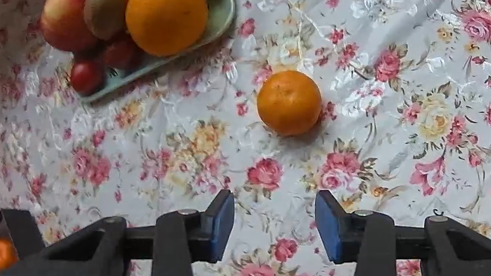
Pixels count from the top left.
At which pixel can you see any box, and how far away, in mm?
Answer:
x=17, y=226, 260mm
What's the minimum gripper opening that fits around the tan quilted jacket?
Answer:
I can't find the tan quilted jacket in this picture.
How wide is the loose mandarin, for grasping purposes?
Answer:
My estimate is 43mm.
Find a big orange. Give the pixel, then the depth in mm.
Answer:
x=166, y=18, 233mm
